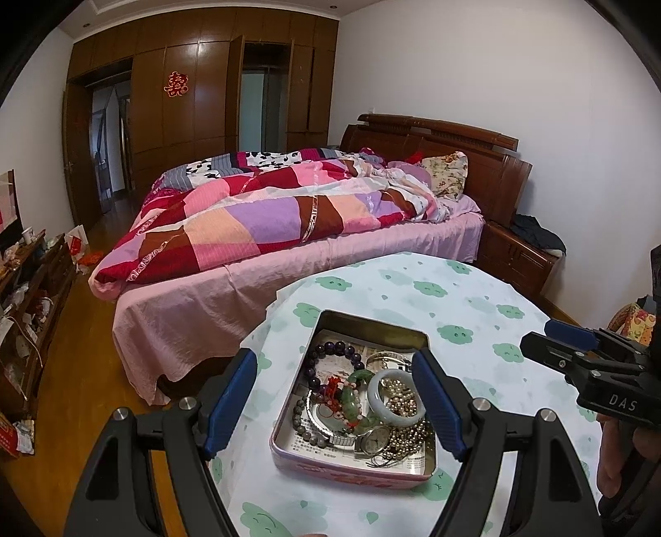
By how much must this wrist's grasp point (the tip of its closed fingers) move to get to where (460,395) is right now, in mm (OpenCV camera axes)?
(48, 7, -50)

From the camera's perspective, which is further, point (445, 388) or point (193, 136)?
point (193, 136)

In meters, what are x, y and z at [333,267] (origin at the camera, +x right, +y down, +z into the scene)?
(0.002, -0.062, 0.921)

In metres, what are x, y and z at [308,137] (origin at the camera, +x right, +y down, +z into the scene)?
(-0.334, -1.995, 3.031)

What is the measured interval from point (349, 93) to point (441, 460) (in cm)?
352.1

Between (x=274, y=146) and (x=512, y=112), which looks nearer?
(x=512, y=112)

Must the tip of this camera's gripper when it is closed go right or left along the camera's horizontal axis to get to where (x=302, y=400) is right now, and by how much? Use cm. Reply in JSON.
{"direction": "left", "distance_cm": 3.3}

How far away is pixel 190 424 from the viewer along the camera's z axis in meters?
0.065

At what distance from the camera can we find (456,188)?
1450mm

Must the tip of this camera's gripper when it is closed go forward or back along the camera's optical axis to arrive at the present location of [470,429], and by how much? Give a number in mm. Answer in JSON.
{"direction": "back", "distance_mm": 65}

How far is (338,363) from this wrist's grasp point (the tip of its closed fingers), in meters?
0.198

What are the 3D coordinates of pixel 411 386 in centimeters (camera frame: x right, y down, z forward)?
(9.4, 12.2, 27.7)

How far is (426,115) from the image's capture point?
1829mm

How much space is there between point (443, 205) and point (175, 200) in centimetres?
141.6

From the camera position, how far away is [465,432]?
6.5 centimetres

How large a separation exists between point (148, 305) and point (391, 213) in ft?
3.464

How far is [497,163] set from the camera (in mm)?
1299

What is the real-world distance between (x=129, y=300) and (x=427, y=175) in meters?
1.733

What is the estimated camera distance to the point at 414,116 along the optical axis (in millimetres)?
1946

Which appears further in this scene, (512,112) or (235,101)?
(235,101)

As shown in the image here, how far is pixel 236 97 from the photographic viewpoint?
209.6 cm

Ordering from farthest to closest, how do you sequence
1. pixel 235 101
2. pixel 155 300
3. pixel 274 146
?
pixel 274 146
pixel 235 101
pixel 155 300

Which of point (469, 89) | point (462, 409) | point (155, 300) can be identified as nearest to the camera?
point (462, 409)

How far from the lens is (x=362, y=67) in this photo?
7.232 ft

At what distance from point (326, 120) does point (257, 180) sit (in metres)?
2.730

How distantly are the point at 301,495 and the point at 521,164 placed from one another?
1.887 meters

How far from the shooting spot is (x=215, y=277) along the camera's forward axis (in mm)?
717
